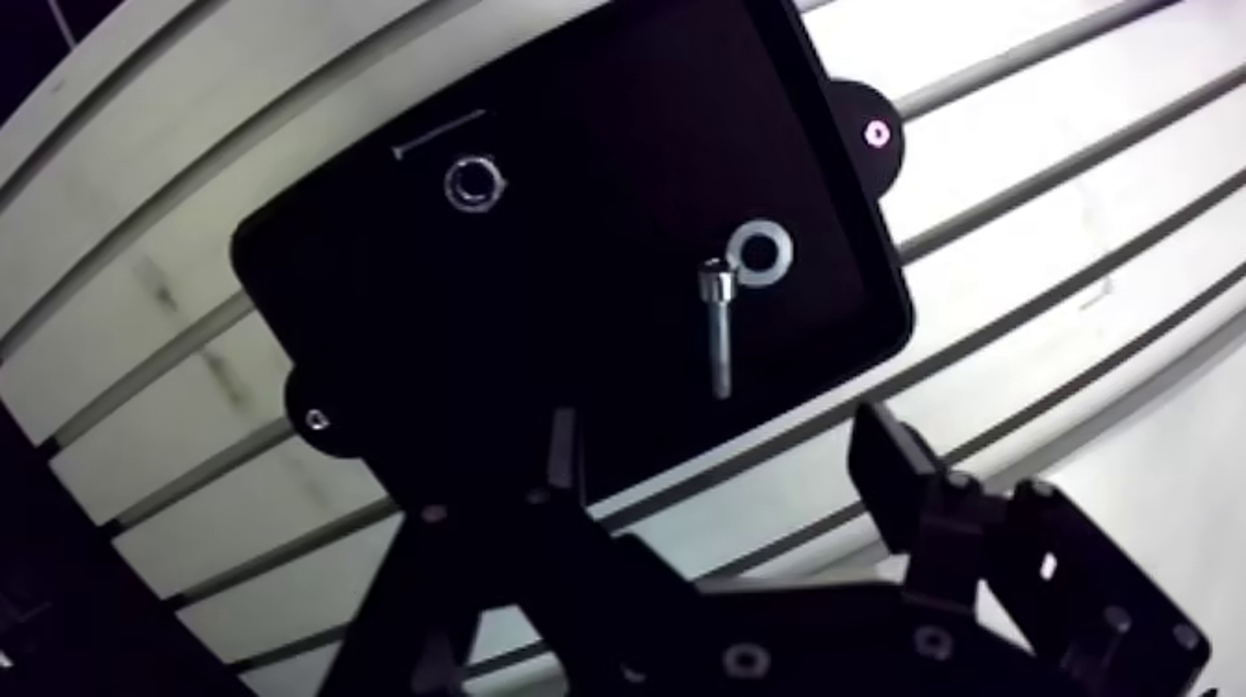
Width across the washer at pixel (762, 228), please. [inches]
0.8 in.
Camera distance of the washer at pixel (762, 228) (inches)?
9.1 in.
